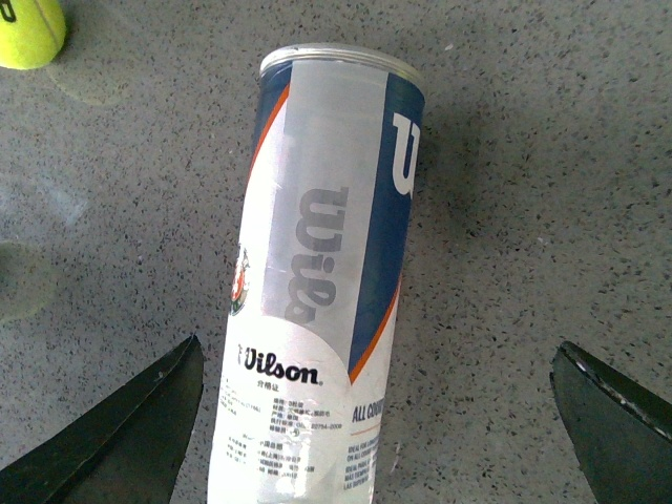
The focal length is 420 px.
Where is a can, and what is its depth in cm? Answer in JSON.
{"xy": [330, 191], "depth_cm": 15.6}
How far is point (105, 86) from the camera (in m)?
0.298
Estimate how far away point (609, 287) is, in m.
0.184
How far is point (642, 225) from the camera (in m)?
0.181
